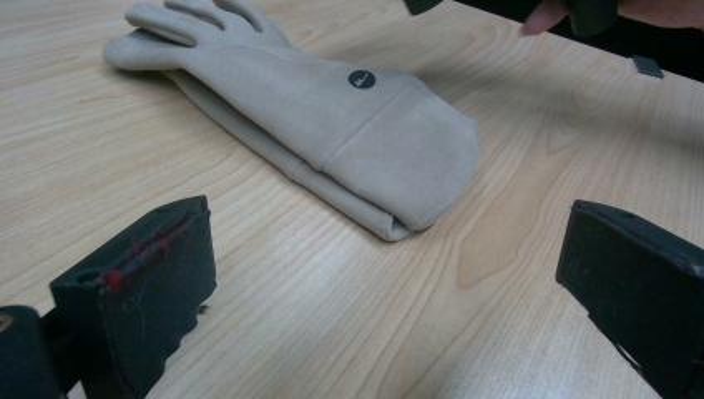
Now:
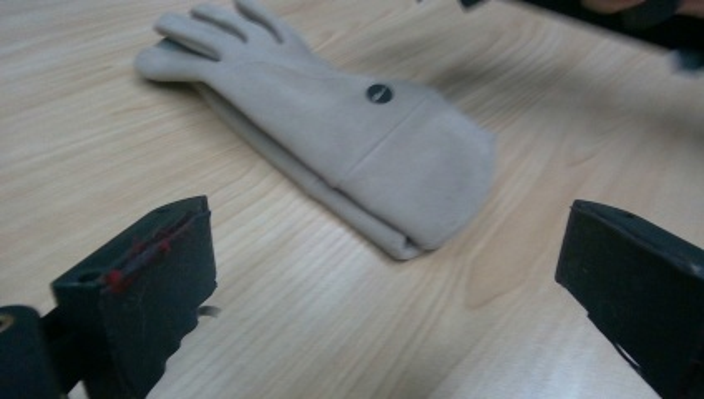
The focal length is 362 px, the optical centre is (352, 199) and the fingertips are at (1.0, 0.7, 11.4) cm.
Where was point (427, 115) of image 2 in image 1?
[410, 100]
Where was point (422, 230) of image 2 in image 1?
[410, 209]
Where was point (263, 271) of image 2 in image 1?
[243, 255]
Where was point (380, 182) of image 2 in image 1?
[366, 164]
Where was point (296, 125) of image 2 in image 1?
[277, 108]
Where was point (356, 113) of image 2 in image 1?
[338, 97]
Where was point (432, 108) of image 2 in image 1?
[415, 94]
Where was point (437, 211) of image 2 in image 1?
[425, 191]
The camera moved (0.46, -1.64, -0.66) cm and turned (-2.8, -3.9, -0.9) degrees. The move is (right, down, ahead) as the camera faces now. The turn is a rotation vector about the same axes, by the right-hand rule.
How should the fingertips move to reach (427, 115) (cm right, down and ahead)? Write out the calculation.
Same point in image 1: (410, 100)
Lens distortion: small
With the camera's turn undone = (410, 100) rotated by (2.8, 3.9, 0.9) degrees = (438, 80)
Shift in y = 80 − 115 = -35 px
Pixels from centre = 80 − 199 = -119 px
Depth = (focal length × move down − pixels from centre × move ahead) / shift = (362 × (-1.64) − (-119) × (-0.66)) / (-35) = (-593.68 − 78.54) / (-35) = -672.22 / (-35) = 19.2 cm
Right of the camera = (x − centre x) × depth / focal length = (427 − 352) × 19.2 / 362 = 4.0 cm
Down from the camera = (y − centre y) × depth / focal length = (115 − 199) × 19.2 / 362 = -4.5 cm
Offset = (right, down, depth) − fingertips = (4.0, -4.5, 19.2) − (1.0, 0.7, 11.4) = (3.0, -5.2, 7.8) cm
Between the fingers? no
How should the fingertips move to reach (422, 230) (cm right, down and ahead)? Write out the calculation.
Same point in image 1: (410, 209)
Lens distortion: small
With the camera's turn undone = (410, 209) rotated by (2.8, 3.9, 0.9) degrees = (436, 192)
Shift in y = 192 − 230 = -38 px
Pixels from centre = 192 − 199 = -7 px
Depth = (focal length × move down − pixels from centre × move ahead) / shift = (362 × (-1.64) − (-7) × (-0.66)) / (-38) = (-593.68 − 4.62) / (-38) = -598.3 / (-38) = 15.7 cm
Right of the camera = (x − centre x) × depth / focal length = (422 − 352) × 15.7 / 362 = 3.0 cm
Down from the camera = (y − centre y) × depth / focal length = (230 − 199) × 15.7 / 362 = 1.3 cm
Offset = (right, down, depth) − fingertips = (3.0, 1.3, 15.7) − (1.0, 0.7, 11.4) = (2.0, 0.6, 4.3) cm
Between the fingers? no
